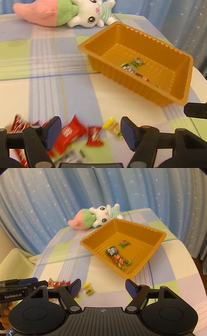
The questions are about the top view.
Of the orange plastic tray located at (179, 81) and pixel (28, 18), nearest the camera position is the orange plastic tray located at (179, 81).
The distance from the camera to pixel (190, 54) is 49.4 inches.
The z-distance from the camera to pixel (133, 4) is 30.0 inches.
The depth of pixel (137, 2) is 29.8 inches.
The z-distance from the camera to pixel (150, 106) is 14.3 inches.
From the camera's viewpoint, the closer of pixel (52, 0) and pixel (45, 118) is pixel (45, 118).
